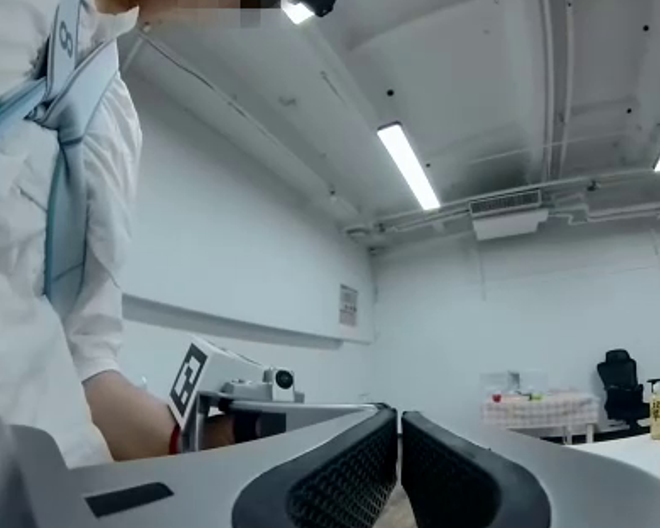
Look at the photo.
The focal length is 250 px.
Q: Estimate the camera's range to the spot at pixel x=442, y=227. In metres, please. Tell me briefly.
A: Estimated at 3.62 metres.
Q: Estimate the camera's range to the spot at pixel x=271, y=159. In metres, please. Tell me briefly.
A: Estimated at 2.72 metres.
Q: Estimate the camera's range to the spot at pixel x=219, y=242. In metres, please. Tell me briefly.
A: Estimated at 2.29 metres.
